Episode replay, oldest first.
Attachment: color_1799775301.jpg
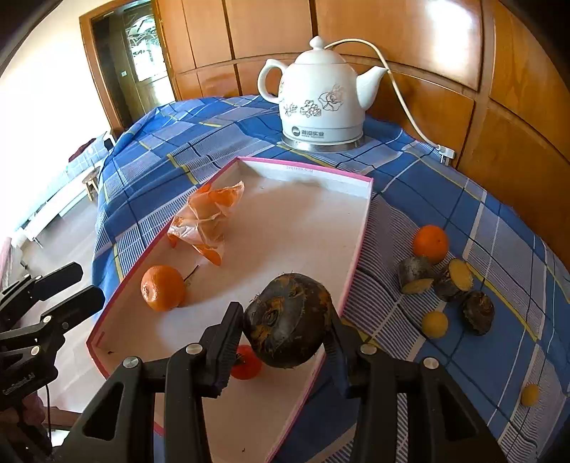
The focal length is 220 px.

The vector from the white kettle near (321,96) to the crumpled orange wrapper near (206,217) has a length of 23.8 centimetres.
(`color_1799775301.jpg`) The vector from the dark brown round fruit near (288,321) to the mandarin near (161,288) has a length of 12.1 centimetres.
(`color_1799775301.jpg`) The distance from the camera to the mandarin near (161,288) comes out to 15.7 centimetres.
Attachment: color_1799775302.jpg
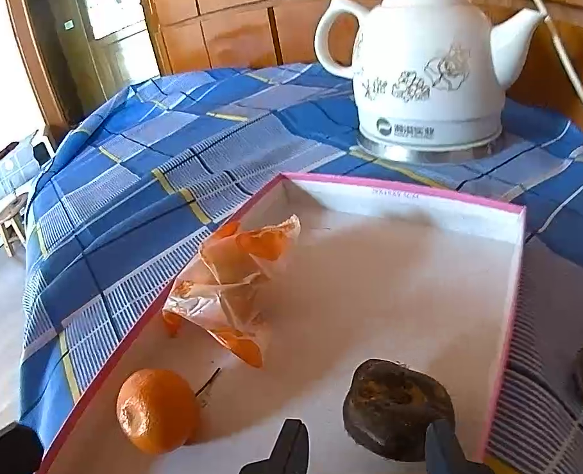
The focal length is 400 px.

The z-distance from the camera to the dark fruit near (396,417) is 12.8 centimetres.
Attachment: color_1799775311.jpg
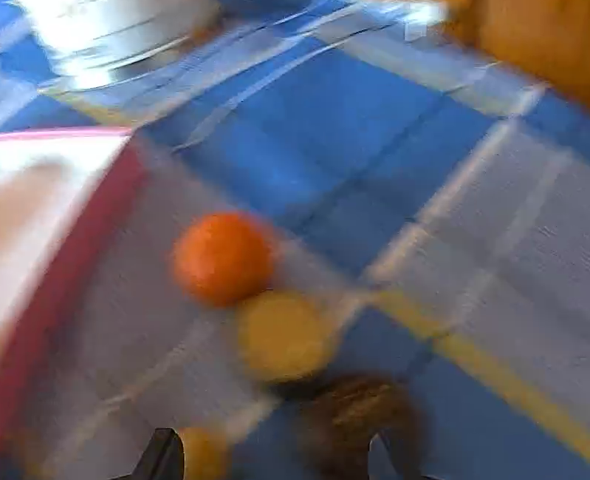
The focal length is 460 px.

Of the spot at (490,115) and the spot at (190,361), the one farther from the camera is the spot at (490,115).
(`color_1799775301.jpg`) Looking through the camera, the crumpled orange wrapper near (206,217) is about 19.0 centimetres away.
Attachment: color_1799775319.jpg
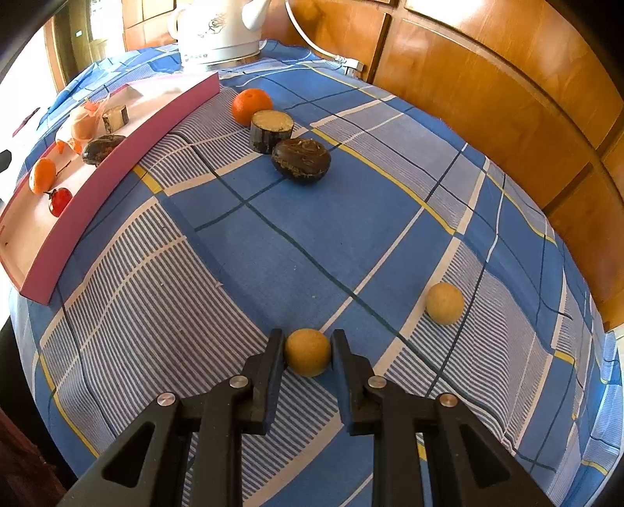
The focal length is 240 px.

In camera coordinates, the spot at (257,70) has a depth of 26.4 centimetres.
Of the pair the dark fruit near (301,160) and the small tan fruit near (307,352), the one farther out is the dark fruit.
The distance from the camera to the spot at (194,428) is 6.2 centimetres.
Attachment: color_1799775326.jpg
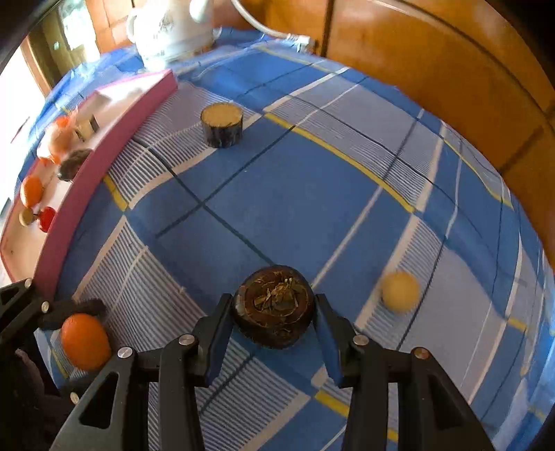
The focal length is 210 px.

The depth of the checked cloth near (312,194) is 15.1 centimetres.
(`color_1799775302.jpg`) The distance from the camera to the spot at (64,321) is 28.4 centimetres.
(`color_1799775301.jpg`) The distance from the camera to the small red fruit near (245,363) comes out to 12.5 centimetres.
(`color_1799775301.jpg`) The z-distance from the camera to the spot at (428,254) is 17.0 centimetres.
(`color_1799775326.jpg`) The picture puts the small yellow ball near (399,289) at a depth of 11.3 centimetres.
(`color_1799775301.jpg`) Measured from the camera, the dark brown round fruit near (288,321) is 8.7 centimetres away.
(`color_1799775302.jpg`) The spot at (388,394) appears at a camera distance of 13.8 centimetres.
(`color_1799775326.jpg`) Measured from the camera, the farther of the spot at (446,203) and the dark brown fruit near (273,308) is the spot at (446,203).
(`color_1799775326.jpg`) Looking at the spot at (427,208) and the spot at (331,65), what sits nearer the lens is the spot at (427,208).
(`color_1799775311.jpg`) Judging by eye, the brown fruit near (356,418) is 13.9 centimetres from the camera.
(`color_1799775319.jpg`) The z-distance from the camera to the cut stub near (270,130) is 16.1 centimetres.
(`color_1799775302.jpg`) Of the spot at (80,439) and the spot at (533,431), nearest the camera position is the spot at (533,431).
